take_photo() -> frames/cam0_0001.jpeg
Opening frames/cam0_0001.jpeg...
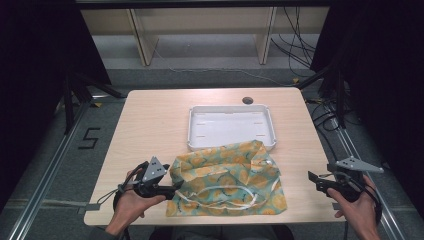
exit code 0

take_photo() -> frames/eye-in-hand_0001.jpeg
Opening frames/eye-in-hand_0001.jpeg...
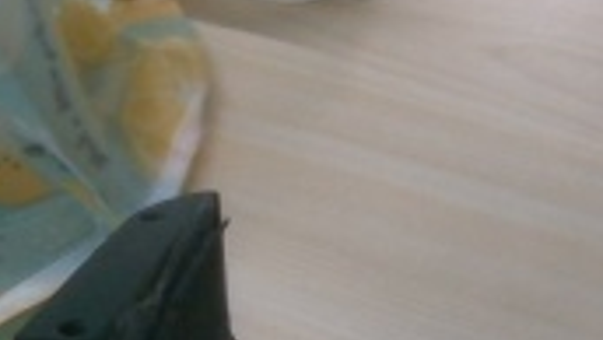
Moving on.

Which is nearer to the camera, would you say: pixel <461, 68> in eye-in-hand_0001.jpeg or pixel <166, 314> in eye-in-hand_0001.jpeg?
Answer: pixel <166, 314> in eye-in-hand_0001.jpeg
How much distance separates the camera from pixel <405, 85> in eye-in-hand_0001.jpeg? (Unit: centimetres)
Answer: 25.8
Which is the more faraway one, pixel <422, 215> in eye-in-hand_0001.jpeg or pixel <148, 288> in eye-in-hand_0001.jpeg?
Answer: pixel <422, 215> in eye-in-hand_0001.jpeg
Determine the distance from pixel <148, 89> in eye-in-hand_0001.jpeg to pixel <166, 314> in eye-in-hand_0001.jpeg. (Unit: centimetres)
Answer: 17.9
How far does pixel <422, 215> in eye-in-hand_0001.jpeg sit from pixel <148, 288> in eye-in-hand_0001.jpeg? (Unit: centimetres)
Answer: 15.6
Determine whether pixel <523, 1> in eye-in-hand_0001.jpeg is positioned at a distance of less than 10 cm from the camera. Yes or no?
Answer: No
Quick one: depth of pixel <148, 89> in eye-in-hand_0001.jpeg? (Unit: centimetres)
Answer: 25.2
